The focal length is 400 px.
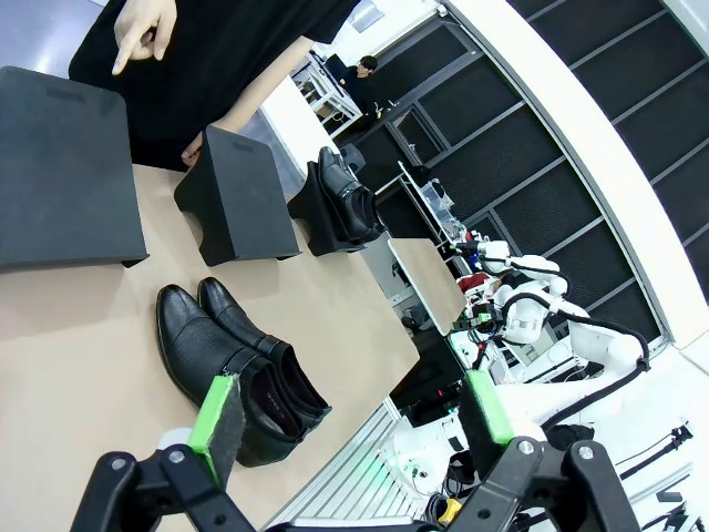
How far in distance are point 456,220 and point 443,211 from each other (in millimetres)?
183

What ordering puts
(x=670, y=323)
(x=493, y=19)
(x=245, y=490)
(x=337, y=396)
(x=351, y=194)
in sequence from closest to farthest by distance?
(x=245, y=490)
(x=337, y=396)
(x=351, y=194)
(x=670, y=323)
(x=493, y=19)

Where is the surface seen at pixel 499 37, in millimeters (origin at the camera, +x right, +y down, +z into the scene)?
(1606, -2602, 3725)

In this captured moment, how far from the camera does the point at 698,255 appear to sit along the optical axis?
292.3 centimetres

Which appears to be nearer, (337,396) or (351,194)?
(337,396)

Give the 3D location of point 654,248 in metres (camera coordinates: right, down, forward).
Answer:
(2.959, -0.230, 3.182)

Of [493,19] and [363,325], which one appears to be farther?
[493,19]

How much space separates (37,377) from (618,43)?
4881 millimetres

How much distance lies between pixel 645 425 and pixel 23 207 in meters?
3.584

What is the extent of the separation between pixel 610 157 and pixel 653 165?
1.526 ft

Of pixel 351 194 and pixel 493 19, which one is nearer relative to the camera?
pixel 351 194

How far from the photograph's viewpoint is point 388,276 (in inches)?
103.66

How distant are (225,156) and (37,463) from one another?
0.565m

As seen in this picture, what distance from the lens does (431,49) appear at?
165.14 inches

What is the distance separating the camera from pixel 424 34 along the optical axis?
417.8 centimetres

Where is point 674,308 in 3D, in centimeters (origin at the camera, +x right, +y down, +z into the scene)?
(316.8, 36.2, 307.1)

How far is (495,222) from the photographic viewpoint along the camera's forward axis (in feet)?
13.774

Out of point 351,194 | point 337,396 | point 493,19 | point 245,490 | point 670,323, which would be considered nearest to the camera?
point 245,490

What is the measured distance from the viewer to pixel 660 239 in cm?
313.8

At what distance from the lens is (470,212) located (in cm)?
433.1

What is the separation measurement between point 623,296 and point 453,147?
2482 millimetres

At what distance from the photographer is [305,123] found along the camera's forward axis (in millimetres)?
1603

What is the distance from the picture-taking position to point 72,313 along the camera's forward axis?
1.263 feet
